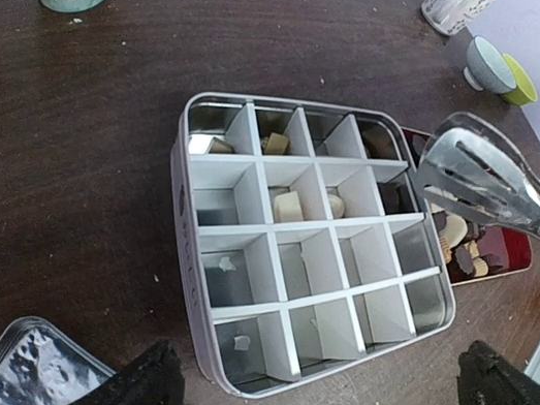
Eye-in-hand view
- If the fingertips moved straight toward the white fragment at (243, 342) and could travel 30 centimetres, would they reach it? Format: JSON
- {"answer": true}
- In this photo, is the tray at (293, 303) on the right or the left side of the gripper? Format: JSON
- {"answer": "left"}
